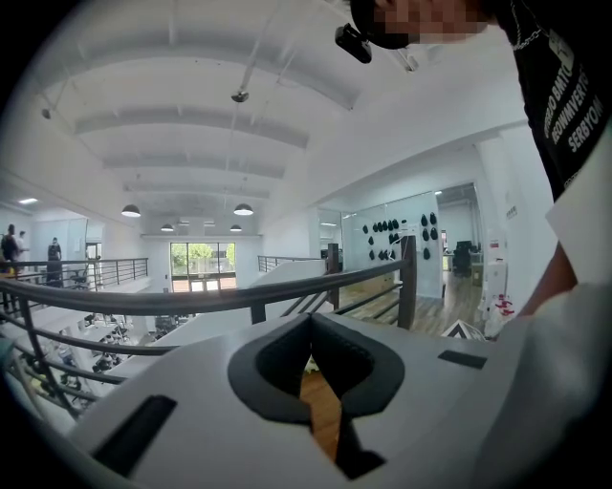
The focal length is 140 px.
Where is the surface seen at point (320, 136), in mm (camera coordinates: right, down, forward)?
(287, -2336, 2727)

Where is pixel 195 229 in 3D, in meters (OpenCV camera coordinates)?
(-4.455, -0.534, 4.917)

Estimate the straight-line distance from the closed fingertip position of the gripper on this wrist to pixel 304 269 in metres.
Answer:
2.34

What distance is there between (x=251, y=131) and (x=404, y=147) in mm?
2852

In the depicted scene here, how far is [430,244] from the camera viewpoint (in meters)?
2.65

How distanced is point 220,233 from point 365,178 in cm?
569.6

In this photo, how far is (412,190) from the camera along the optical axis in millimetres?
2788

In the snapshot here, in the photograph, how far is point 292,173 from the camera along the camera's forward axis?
387.2 cm

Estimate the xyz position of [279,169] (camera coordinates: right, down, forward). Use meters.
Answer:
(-0.899, -2.380, 4.333)

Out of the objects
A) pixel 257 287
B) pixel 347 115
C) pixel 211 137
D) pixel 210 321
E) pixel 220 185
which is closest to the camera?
pixel 257 287

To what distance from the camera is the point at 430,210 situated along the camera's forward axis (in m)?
2.61

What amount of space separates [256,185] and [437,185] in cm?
540.2

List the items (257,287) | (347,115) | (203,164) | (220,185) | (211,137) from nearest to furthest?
(257,287) < (347,115) < (211,137) < (203,164) < (220,185)

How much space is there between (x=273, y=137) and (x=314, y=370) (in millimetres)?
3716

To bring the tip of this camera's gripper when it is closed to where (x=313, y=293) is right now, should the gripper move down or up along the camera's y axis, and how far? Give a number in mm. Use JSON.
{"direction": "down", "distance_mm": 208}

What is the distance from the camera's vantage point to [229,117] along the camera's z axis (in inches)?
85.03

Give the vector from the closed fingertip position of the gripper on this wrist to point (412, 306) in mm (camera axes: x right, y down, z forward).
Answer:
(1237, 698, 1310)

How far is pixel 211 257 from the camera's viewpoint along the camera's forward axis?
5.58 meters

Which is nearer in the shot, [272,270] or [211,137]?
[272,270]

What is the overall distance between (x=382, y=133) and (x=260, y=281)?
2737mm

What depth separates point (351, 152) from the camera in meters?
2.12

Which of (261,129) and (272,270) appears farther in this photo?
(261,129)

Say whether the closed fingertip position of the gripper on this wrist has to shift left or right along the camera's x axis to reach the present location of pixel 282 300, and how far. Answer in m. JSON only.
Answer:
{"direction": "left", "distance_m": 0.121}

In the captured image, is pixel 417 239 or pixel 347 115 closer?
pixel 347 115

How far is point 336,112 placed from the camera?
216.3cm

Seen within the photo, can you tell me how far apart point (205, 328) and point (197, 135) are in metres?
3.80

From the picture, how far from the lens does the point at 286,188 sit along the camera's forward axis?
420.3cm
